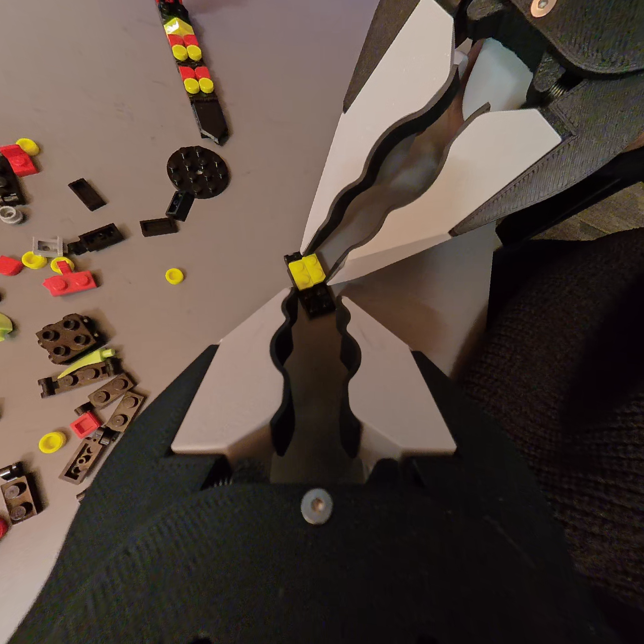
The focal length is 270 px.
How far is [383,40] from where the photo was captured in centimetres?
9.7

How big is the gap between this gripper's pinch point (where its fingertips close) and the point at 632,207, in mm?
2153

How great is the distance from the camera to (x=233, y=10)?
18.8 cm

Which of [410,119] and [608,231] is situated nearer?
[410,119]

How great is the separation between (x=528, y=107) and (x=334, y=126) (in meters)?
0.129

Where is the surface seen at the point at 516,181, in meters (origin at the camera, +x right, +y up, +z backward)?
(0.067, 0.048, -0.093)

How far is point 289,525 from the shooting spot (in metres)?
0.048

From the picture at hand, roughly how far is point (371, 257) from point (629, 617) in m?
0.157

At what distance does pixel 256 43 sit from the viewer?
0.613ft

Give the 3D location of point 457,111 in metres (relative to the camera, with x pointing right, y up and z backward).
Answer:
(0.066, 0.102, -0.131)

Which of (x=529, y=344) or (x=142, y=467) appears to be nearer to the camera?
(x=142, y=467)

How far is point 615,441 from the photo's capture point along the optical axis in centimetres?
11.0

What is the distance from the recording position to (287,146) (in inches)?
6.89

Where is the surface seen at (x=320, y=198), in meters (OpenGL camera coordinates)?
(-0.001, 0.058, -0.127)

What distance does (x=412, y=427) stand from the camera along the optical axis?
0.225ft

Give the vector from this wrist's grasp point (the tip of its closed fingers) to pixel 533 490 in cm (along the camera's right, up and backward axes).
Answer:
(4.4, -5.0, 9.6)

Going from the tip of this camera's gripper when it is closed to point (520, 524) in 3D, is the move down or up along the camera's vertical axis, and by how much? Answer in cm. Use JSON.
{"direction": "down", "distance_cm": 5.3}

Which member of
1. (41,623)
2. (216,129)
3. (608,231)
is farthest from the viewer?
(608,231)

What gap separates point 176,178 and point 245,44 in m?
0.121

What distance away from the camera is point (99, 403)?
0.116 meters

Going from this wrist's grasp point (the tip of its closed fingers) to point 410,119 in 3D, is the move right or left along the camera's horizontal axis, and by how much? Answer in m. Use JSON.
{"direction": "right", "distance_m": 0.033}

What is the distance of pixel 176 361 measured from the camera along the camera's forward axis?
0.131 m

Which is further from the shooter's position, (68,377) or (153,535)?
(68,377)

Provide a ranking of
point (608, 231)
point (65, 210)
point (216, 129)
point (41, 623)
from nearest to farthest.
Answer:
point (41, 623)
point (65, 210)
point (216, 129)
point (608, 231)

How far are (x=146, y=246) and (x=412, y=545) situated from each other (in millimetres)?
161

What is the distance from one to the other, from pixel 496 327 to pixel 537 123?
0.108m

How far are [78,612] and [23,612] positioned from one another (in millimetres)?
116
